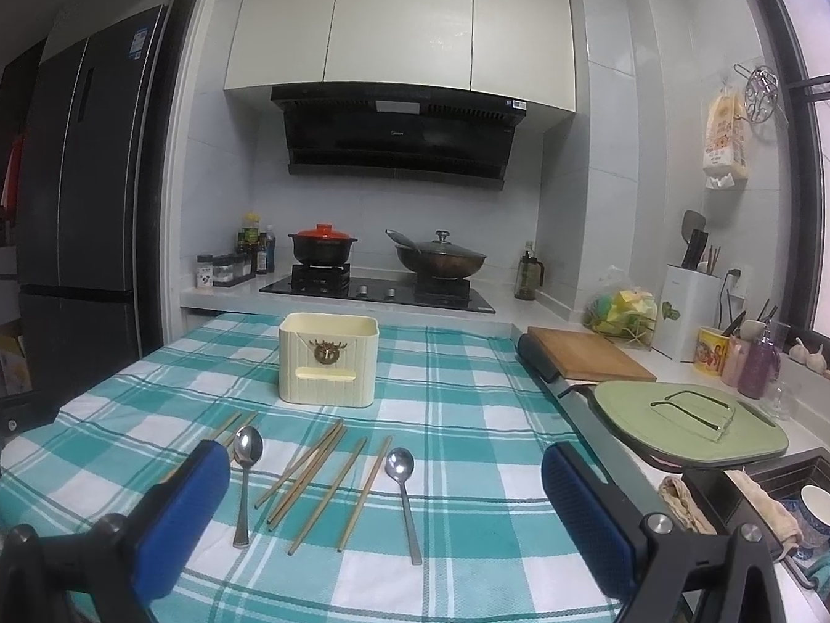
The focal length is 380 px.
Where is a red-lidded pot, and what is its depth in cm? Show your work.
Position in the image: (323, 247)
Endpoints: (293, 244), (351, 244)
Size in pixels = 351 - 293 = 58 px
Physical size ≈ 20.4 cm
Distance = focal length * physical size / size in pixels = 380 * 20.4 / 58 = 133.7 cm
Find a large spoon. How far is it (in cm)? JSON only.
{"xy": [398, 464], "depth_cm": 45.0}
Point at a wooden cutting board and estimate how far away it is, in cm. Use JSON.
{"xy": [580, 355], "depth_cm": 71.2}
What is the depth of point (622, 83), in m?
0.870
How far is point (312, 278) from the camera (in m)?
1.296
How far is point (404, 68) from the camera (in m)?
1.036
